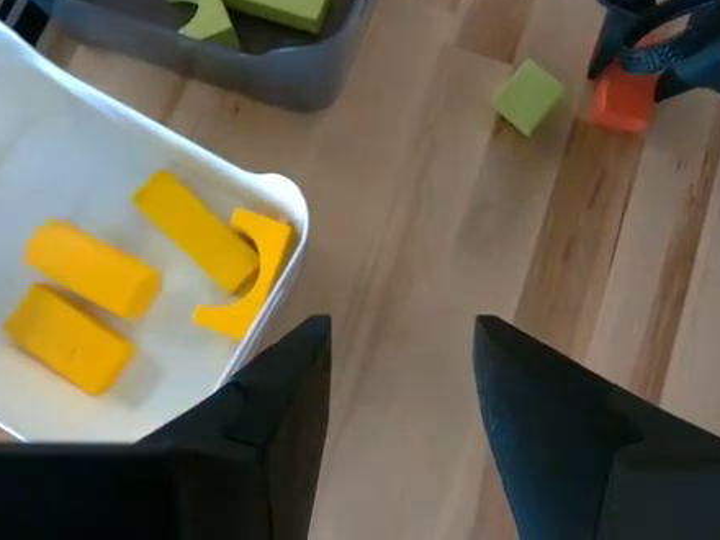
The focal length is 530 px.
Before I do anything, I need to know how wide the small green block located at 531,92 is.
3.6 cm
